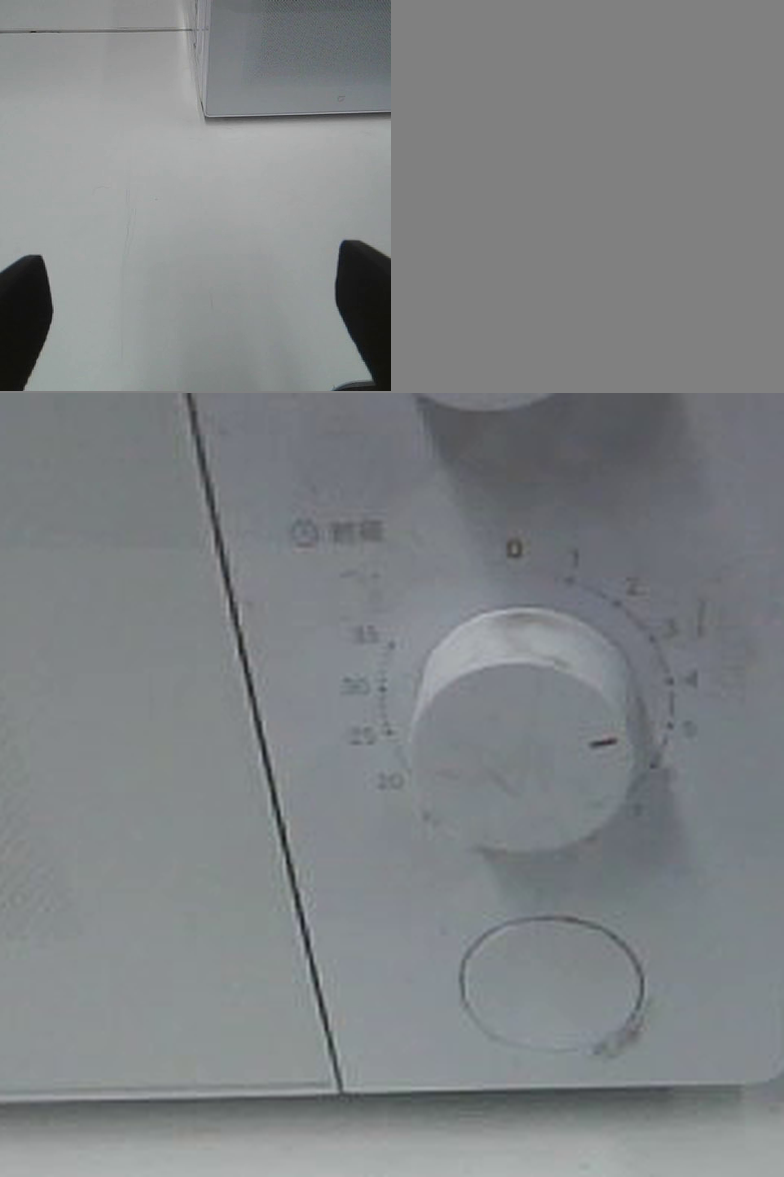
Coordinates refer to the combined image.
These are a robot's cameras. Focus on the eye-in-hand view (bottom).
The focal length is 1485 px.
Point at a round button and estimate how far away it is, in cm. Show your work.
Position in the image: (556, 984)
Opposite edges: (460, 987), (642, 987)
Size in pixels = 642 − 460 = 182 px
Physical size ≈ 3.5 cm
Distance from the camera = focal length × physical size / size in pixels = 1485 × 3.5 / 182 = 28.6 cm
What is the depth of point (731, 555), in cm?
23.0
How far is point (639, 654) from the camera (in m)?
0.241
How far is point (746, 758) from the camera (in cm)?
25.3
